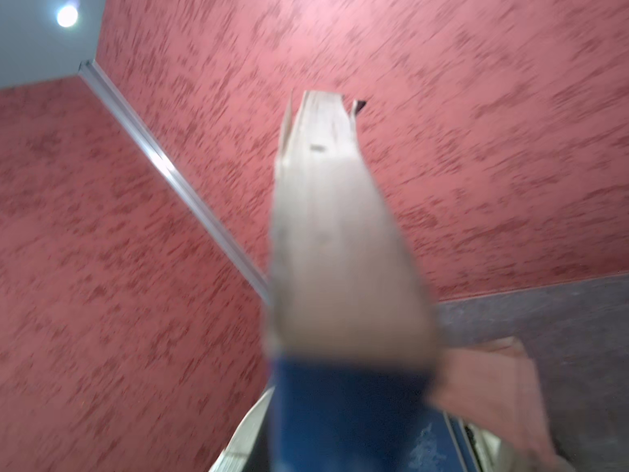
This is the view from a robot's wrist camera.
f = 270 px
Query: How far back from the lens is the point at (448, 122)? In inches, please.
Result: Approximately 18 inches.
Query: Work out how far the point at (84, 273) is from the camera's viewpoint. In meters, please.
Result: 0.60 meters from the camera.
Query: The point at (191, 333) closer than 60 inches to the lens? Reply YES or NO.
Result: YES
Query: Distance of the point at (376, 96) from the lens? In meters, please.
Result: The camera is 0.47 meters from the point at (376, 96).
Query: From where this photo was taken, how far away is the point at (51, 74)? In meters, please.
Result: 0.66 meters, roughly.
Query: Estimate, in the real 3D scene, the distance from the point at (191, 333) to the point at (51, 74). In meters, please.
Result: Somewhere around 0.72 meters.
